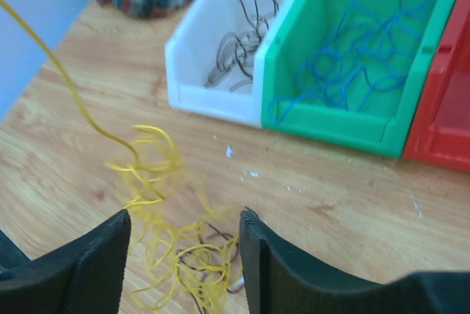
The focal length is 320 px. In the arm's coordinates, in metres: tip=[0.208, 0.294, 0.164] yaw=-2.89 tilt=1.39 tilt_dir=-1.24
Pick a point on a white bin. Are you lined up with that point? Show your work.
White bin: at (215, 18)
Spot straight below the gripper: (268, 282)
Error right in the picture ≈ -0.019 m
Error up in the picture ≈ 0.297 m
Picture right, in the arm's axes = (cos(yaw), sin(yaw)) = (cos(-2.89), sin(-2.89)) = (-0.969, -0.249)
Picture up, in the arm's axes = (-sin(yaw), cos(yaw)) = (0.249, -0.969)
Move = error right × picture right + error up × picture up = -0.019 × (-0.969, -0.249) + 0.297 × (0.249, -0.969) = (0.092, -0.283) m
New position = tip + move = (0.208, 0.294) + (0.092, -0.283) = (0.300, 0.011) m
Length of the move = √(0.092² + (-0.283)²) = 0.298 m
Lined up (within 0.02 m)? 0.298 ≥ 0.02, so no
